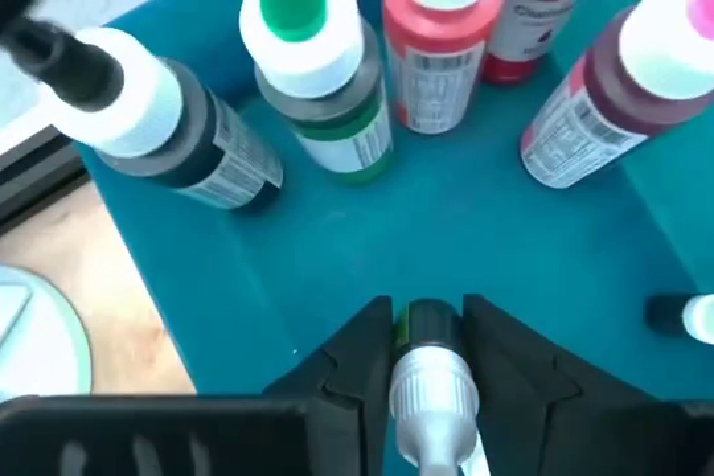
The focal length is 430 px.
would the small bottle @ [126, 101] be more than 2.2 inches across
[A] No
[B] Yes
[A]
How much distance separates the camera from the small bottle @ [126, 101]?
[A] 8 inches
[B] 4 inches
[B]
